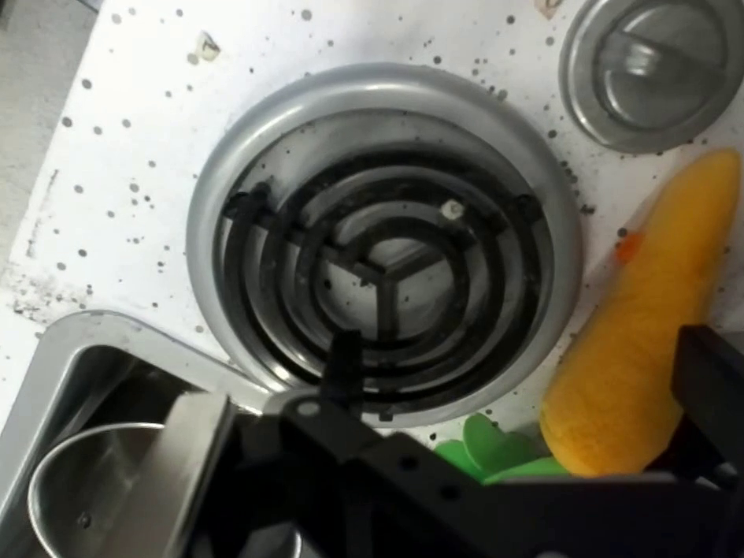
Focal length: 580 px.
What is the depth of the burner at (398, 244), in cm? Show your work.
Actual span: about 13.4 cm
Edge pixels: (200, 177), (574, 304)
Span in pixels = sqrt((574 - 200)^2 + (304 - 177)^2) = 395 px
Depth = focal length * actual span / span in pixels = 580 * 13.4 / 395 = 19.7 cm
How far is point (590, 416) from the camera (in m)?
0.19
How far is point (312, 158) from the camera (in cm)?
18.8
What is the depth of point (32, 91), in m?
0.74
